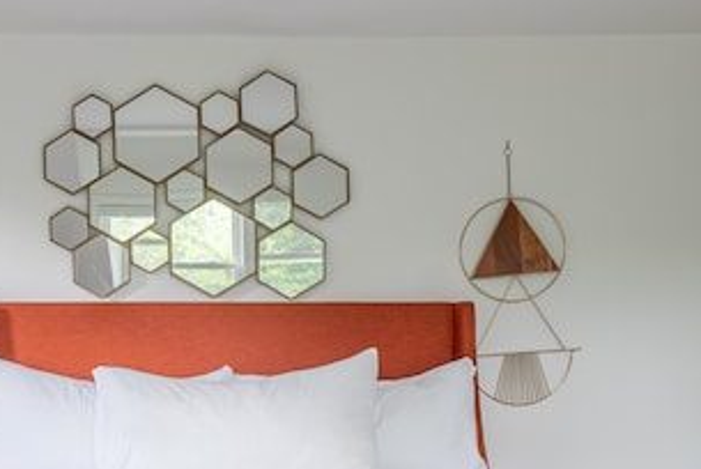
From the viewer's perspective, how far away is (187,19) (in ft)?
11.9

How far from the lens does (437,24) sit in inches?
151

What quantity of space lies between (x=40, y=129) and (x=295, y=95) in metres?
1.01

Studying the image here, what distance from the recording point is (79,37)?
12.3ft

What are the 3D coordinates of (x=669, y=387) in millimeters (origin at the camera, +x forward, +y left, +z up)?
(4003, -1250, -615)

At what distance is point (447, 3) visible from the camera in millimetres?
3593

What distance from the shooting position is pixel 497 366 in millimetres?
3889

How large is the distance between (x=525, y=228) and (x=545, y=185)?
217mm

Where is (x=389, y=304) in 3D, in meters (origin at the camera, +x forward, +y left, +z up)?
(3.76, -0.14, -0.27)

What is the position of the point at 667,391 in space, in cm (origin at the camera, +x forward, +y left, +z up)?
(400, -124, -63)

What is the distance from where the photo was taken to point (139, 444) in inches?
115

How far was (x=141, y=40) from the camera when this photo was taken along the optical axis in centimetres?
380

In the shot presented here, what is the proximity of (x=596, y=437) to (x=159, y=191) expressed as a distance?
78.1 inches

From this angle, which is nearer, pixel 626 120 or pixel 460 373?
pixel 460 373

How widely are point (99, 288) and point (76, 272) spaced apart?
110mm

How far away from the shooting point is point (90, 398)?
320 cm

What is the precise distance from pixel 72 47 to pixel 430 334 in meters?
1.79

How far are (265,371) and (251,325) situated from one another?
184 mm

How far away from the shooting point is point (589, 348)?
396cm
